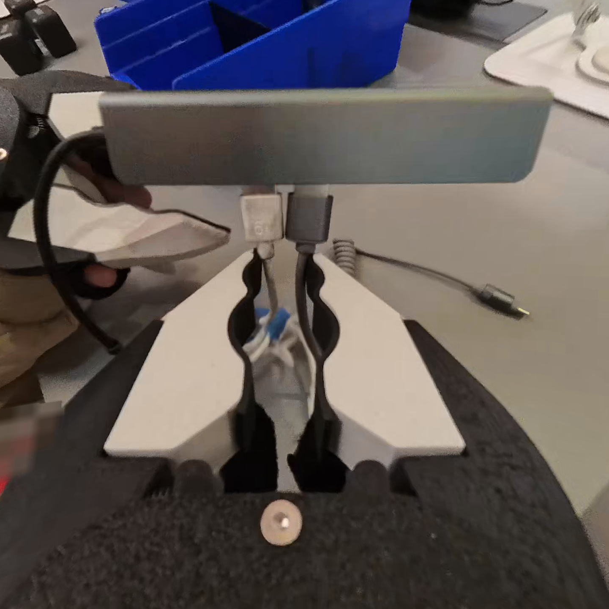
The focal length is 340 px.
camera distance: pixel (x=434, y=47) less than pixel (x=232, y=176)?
No
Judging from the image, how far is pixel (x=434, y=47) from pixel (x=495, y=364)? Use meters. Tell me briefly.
About 0.411 m, straight-line.
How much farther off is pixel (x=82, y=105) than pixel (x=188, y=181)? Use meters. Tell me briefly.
0.036 m more distance.
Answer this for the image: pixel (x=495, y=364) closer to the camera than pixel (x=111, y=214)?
No
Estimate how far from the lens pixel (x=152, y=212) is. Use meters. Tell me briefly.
The depth is 0.139 m.
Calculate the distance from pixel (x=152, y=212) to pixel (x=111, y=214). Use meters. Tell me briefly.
Somewhere around 0.018 m.
